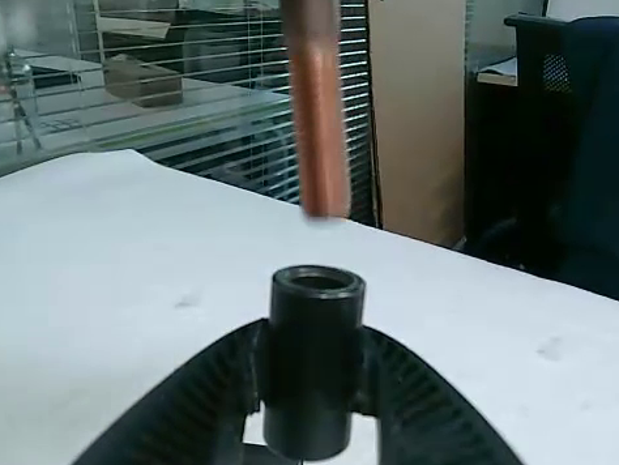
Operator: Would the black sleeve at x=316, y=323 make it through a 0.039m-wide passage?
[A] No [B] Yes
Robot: B
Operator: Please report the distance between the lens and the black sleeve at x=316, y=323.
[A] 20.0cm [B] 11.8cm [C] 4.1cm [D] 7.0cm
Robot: B
